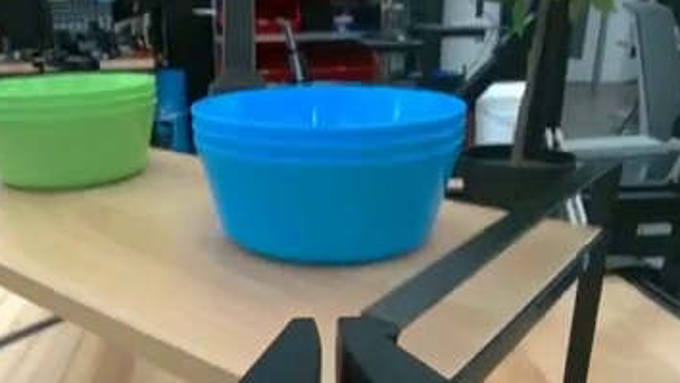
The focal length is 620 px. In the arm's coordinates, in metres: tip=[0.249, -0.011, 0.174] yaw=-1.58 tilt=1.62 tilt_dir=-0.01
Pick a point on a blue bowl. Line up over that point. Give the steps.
Blue bowl: at (310, 210)
Where the gripper would land: below the image
Gap right in the image ≈ 0.003 m
Gap up in the image ≈ 0.130 m
Image right, in the arm's axes = (cos(yaw), sin(yaw)) = (cos(-1.58), sin(-1.58)) = (-0.009, -1.000)
Image up, in the arm's axes = (-sin(yaw), cos(yaw)) = (1.000, -0.009)
Move = gap right × image right + gap up × image up = 0.003 × (-0.009, -1.000) + 0.130 × (1.000, -0.009) = (0.130, -0.004) m
New position = tip + move = (0.249, -0.011) + (0.130, -0.004) = (0.379, -0.015) m
Distance to move = √(0.130² + (-0.004)²) = 0.130 m
Lined up before moving (within 0.02 m)? 0.130 ≥ 0.02, so no
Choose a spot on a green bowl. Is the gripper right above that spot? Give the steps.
Green bowl: at (45, 156)
Where the gripper would land: below the image
Gap right in the image ≈ -0.145 m
Gap up in the image ≈ 0.261 m
Image right, in the arm's axes = (cos(yaw), sin(yaw)) = (cos(-1.58), sin(-1.58)) = (-0.009, -1.000)
Image up, in the arm's axes = (-sin(yaw), cos(yaw)) = (1.000, -0.009)
Move = gap right × image right + gap up × image up = -0.145 × (-0.009, -1.000) + 0.261 × (1.000, -0.009) = (0.262, 0.143) m
New position = tip + move = (0.249, -0.011) + (0.262, 0.143) = (0.511, 0.132) m
Distance to move = √(0.262² + 0.143²) = 0.298 m
Lined up (within 0.02 m)? 0.298 ≥ 0.02, so no
